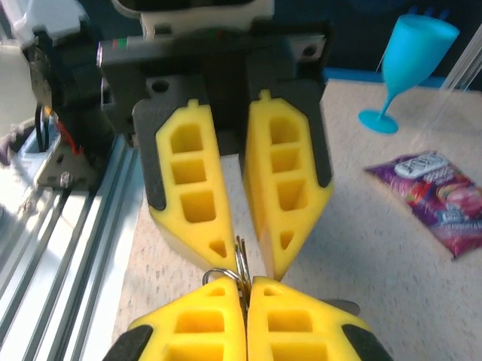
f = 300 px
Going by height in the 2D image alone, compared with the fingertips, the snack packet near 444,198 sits higher.
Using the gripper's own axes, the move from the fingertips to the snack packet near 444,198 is 25.9 cm right, 11.3 cm down and 26.3 cm forward.
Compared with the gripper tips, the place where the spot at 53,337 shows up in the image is lower.
